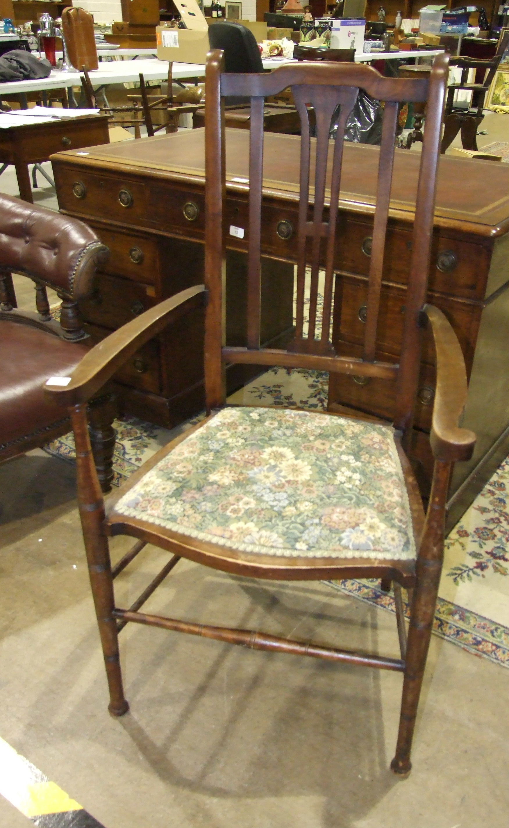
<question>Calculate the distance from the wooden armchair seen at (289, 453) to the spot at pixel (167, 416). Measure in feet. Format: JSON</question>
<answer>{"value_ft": 2.6}</answer>
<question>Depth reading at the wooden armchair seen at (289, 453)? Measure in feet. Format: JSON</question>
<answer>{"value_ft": 5.5}</answer>
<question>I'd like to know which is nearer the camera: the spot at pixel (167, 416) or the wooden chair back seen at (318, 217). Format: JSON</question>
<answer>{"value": "wooden chair back seen at (318, 217)"}</answer>
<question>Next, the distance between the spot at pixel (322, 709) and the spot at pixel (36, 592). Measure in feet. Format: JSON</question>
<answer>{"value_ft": 2.1}</answer>
